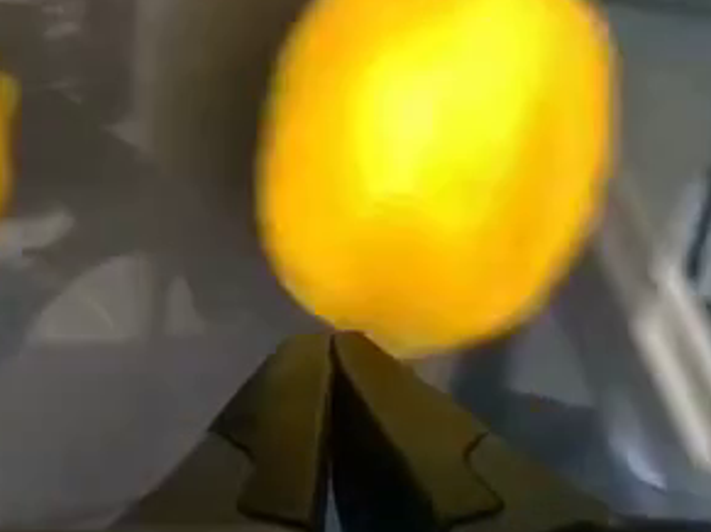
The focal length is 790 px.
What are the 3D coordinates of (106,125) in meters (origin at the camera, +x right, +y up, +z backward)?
(-0.042, 0.024, -0.130)

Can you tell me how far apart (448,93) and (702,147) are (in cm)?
15.7

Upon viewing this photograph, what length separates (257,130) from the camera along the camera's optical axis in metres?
0.148

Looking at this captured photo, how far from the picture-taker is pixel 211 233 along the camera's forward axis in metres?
0.151

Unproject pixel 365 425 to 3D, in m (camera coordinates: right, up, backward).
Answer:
(0.001, -0.016, -0.082)

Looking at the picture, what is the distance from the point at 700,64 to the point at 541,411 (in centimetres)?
10.7

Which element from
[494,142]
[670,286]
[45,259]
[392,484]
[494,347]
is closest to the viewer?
[392,484]

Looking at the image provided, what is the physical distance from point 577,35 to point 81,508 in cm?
12.9

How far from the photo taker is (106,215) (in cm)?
13.7

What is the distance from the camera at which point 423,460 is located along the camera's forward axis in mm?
70

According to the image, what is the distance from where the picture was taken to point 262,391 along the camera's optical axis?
0.083 metres

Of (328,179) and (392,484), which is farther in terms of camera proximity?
(328,179)

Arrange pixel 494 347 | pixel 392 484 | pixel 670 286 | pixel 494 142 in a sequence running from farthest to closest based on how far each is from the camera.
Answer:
pixel 494 347, pixel 670 286, pixel 494 142, pixel 392 484

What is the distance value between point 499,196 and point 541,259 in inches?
0.61

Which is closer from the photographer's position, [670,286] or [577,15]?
[577,15]

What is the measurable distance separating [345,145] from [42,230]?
0.058m

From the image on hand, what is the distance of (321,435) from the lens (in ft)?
0.246

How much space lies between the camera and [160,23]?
5.06 inches

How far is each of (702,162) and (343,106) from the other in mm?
167

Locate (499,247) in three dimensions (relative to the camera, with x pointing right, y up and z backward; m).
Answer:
(0.020, 0.003, -0.116)

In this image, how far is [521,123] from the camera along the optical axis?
0.110m

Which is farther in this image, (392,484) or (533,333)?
(533,333)

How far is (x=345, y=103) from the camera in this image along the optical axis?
0.355 feet
